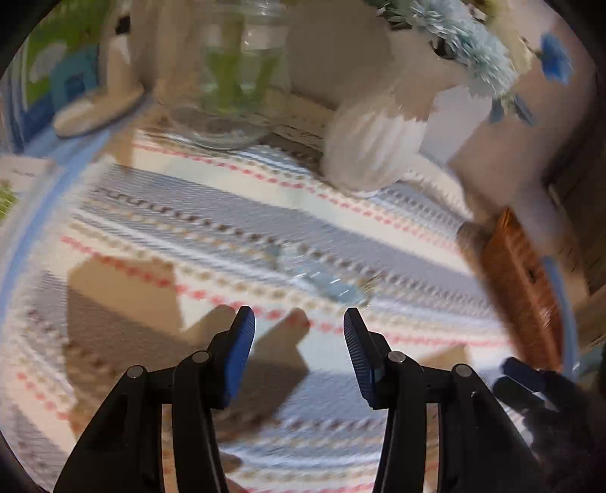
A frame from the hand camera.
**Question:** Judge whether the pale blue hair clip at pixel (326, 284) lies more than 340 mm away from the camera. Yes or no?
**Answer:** No.

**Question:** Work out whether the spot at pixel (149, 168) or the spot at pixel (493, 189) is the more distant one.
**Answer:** My answer is the spot at pixel (493, 189).

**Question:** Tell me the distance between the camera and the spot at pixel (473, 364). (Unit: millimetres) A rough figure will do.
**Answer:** The spot at pixel (473, 364) sits about 181 mm away.

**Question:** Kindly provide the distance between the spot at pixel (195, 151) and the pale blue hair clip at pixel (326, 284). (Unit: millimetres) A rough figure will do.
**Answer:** Around 181 mm.

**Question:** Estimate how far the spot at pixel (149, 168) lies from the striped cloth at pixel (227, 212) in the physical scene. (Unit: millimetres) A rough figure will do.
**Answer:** About 96 mm.

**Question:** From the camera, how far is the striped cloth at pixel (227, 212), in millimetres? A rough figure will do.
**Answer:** Around 178 mm.

